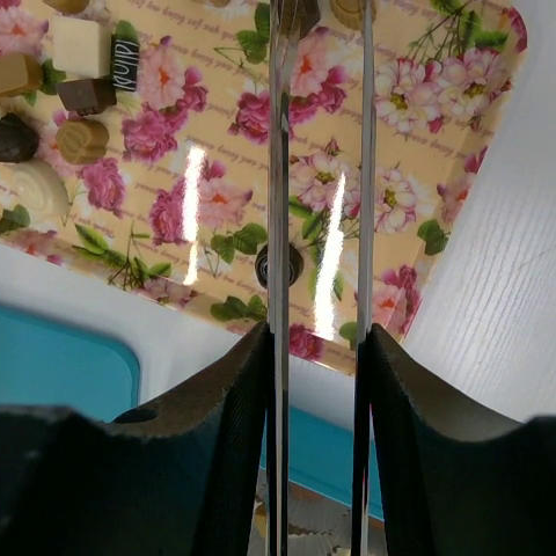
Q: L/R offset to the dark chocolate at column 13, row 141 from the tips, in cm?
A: left by 18
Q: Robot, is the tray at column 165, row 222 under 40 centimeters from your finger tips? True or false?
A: True.
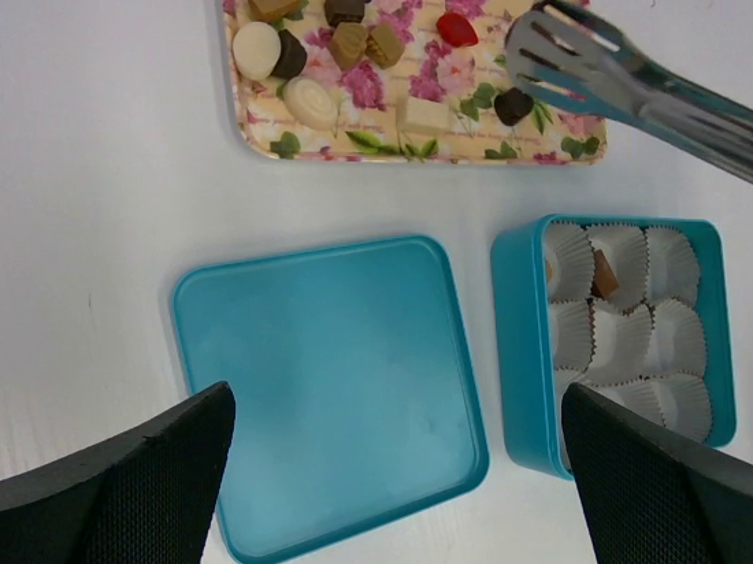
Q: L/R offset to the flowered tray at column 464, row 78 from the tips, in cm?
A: right by 5
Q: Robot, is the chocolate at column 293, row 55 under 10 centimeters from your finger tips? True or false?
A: False.
